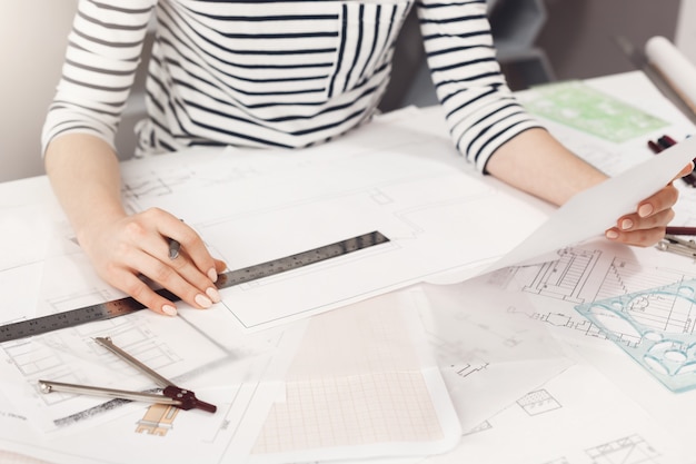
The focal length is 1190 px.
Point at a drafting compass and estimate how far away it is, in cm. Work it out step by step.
Pixel: (148, 397)
Edges: (39, 382), (215, 406)
Apparent size = sqrt((215 - 39)^2 + (406 - 382)^2) = 178 px
Physical size: about 15.0 cm
Depth = focal length * physical size / apparent size = 1190 * 15.0 / 178 = 100.3 cm
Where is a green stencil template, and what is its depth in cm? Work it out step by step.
Pixel: (592, 111)
Edges: (532, 96), (665, 126)
Apparent size = sqrt((665 - 532)^2 + (126 - 96)^2) = 136 px
Physical size: about 18.0 cm
Depth = focal length * physical size / apparent size = 1190 * 18.0 / 136 = 157.5 cm
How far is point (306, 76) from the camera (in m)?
1.410
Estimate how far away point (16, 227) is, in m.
1.265
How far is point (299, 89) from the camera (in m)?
1.419
